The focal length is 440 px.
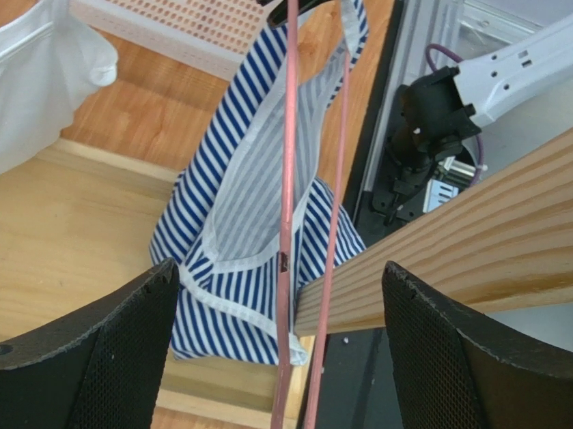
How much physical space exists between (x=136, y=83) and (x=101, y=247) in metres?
0.217

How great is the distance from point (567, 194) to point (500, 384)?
0.077 m

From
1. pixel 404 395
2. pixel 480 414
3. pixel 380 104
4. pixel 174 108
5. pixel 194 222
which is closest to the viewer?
pixel 480 414

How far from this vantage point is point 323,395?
1.640 ft

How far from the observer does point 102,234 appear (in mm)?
499

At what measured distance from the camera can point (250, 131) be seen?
35.3 centimetres

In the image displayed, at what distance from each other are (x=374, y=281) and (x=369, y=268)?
14mm

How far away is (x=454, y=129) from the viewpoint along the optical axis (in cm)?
47.2

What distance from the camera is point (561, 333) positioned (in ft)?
1.913

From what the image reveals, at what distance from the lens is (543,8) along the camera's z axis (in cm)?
68.8

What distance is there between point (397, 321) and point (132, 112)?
504mm

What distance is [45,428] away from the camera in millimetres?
67

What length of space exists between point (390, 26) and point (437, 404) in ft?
2.236

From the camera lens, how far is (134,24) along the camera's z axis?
0.476 metres

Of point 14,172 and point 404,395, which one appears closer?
point 404,395

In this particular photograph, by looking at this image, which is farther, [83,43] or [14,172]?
[14,172]

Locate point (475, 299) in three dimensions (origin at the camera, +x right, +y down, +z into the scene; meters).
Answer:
(0.065, 0.029, 0.154)

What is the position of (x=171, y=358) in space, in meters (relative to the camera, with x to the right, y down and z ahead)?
(-0.125, 0.156, 0.477)

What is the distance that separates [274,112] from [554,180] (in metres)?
0.237

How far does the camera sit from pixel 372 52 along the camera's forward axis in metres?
0.654

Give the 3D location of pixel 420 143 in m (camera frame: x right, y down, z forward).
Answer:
(0.149, -0.079, 0.497)

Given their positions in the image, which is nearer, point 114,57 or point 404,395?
point 404,395

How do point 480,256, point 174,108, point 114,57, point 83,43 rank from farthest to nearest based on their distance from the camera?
1. point 174,108
2. point 114,57
3. point 83,43
4. point 480,256
